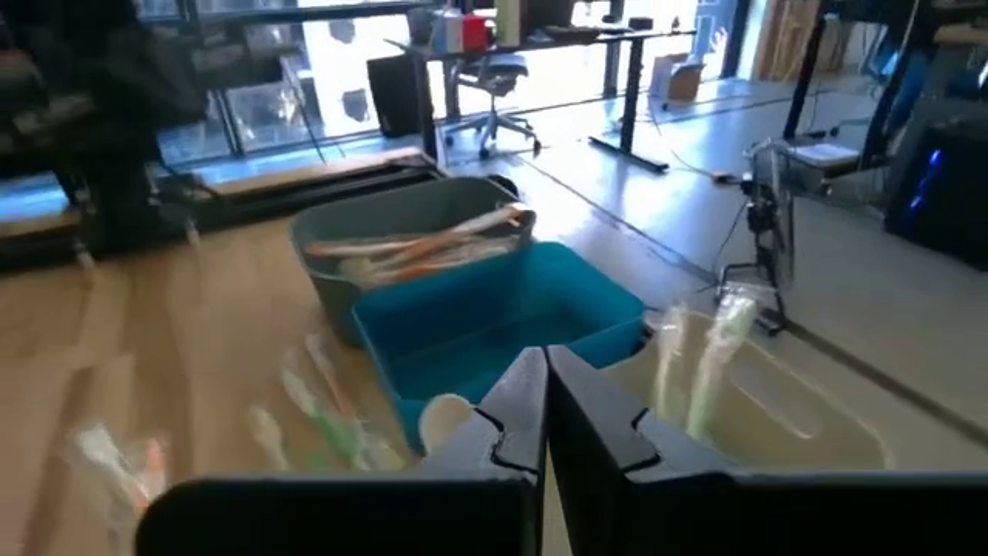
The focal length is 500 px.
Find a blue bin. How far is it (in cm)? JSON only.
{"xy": [448, 325], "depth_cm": 41.6}
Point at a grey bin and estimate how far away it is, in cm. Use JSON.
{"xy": [417, 209], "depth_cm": 51.6}
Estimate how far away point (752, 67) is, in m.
4.732
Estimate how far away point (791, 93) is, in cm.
448.0
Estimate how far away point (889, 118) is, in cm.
255.4
